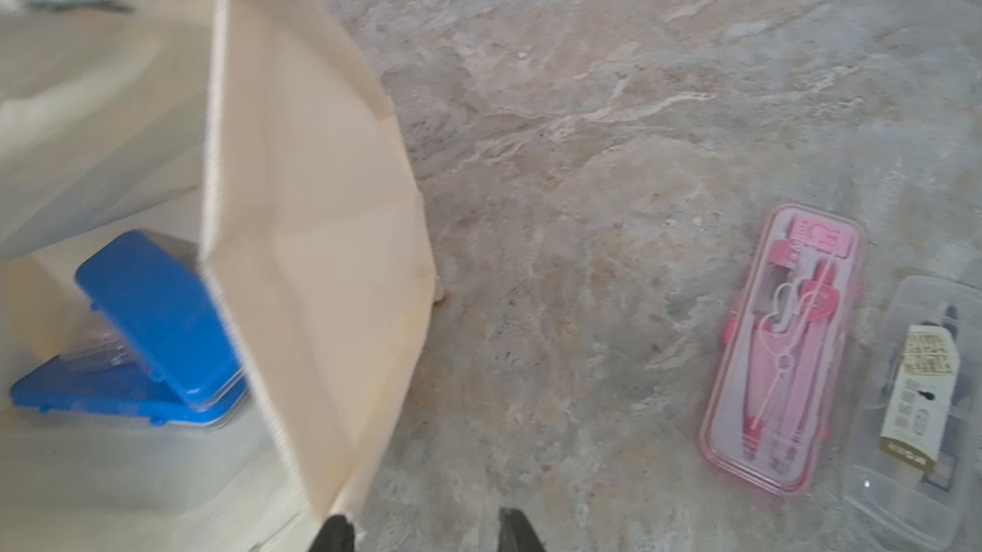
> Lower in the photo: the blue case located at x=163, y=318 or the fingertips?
The fingertips are lower in the photo.
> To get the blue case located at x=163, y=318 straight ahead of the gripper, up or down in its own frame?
Shift down.
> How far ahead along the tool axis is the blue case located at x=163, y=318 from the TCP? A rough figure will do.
About 19cm.
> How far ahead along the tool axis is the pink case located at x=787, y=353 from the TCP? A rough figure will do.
About 18cm.
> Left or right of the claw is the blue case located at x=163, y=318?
Pretty sure it's left.
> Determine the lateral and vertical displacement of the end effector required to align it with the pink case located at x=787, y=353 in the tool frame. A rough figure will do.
The gripper should go 21cm right and 11cm down.
